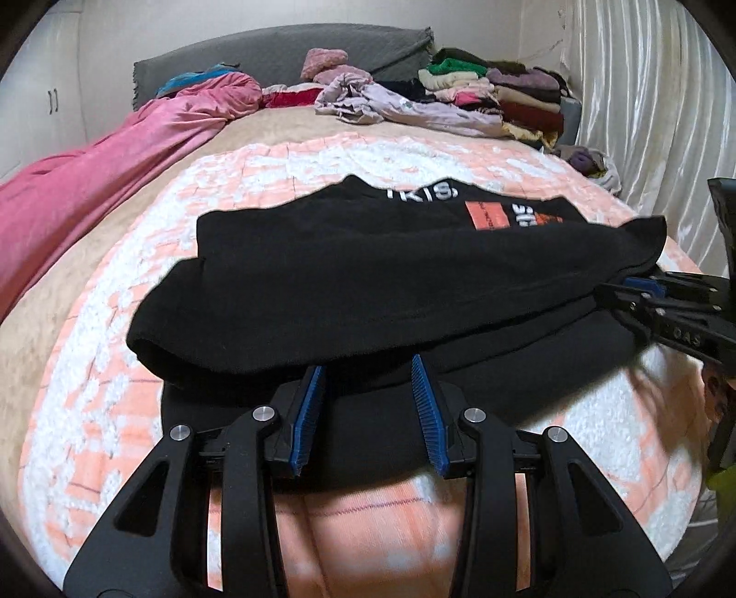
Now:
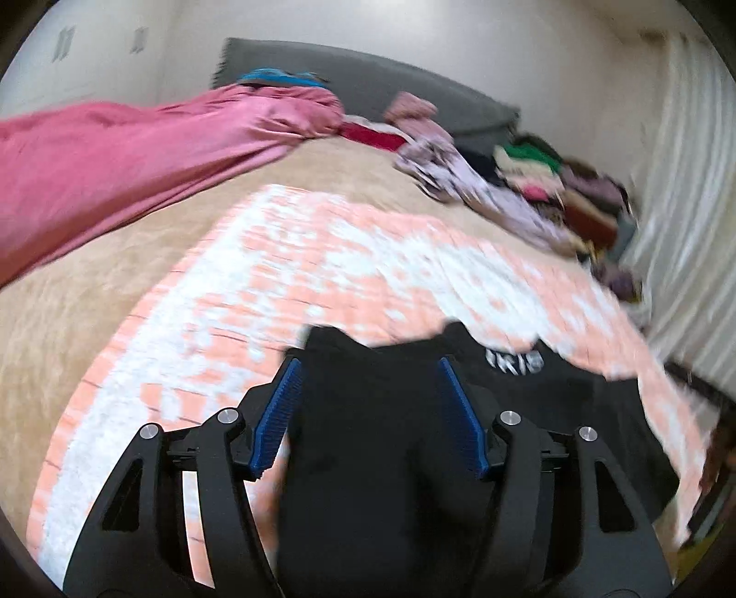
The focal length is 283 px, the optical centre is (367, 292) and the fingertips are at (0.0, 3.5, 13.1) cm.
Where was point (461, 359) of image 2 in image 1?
[354, 197]
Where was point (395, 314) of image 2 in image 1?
[300, 192]
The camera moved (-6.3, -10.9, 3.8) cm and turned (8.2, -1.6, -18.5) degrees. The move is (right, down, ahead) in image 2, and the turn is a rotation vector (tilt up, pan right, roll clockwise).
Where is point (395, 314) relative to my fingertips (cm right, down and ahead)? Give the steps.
In image 1: (300, 192)
Lens distortion: too large to triangulate
Depth by eye ≈ 28.4 cm
Right of the camera = (x - centre x) × depth / focal length = (395 - 367) × 28.4 / 283 = 2.8 cm
Down from the camera = (y - centre y) × depth / focal length = (314 - 292) × 28.4 / 283 = 2.2 cm
Offset = (right, down, depth) - fingertips = (2.8, 2.2, 28.4) - (0.0, 3.5, 13.1) = (2.8, -1.3, 15.3) cm
Between the fingers? no
